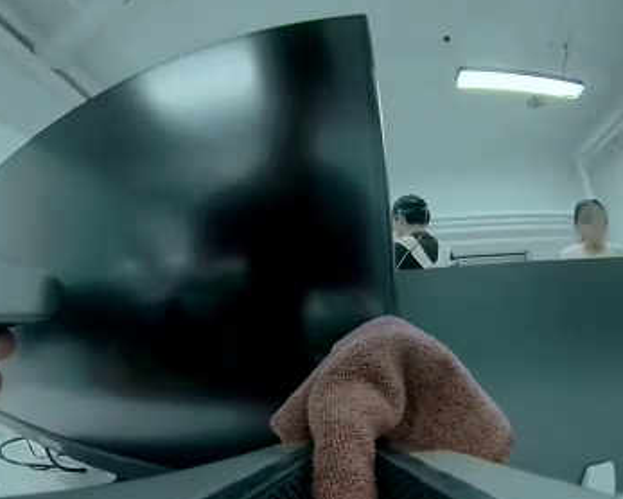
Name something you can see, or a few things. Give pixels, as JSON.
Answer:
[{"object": "monitor", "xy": [209, 246]}, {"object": "cloth", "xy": [385, 401]}]

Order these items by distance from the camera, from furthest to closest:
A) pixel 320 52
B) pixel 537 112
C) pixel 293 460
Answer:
pixel 537 112 > pixel 320 52 > pixel 293 460

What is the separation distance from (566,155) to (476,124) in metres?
1.25

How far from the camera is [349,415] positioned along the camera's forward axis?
0.08 meters

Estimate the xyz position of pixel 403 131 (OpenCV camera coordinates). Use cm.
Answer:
(103.7, -141.9, 306.1)

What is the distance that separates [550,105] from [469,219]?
5.507 feet

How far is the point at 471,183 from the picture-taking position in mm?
2862

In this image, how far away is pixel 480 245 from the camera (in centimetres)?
291.0

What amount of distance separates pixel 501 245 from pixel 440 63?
6.971 feet

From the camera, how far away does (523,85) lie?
5.705 ft

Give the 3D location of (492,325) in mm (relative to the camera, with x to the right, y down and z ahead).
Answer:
(305, 120, 383)

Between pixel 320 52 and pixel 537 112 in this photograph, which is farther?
pixel 537 112

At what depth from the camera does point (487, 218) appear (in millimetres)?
2569

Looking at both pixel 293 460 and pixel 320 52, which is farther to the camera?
pixel 320 52

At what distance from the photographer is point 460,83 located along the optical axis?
1892mm

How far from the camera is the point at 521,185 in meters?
2.66

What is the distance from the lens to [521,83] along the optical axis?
173.2cm

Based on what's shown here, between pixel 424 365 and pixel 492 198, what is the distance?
11.174ft
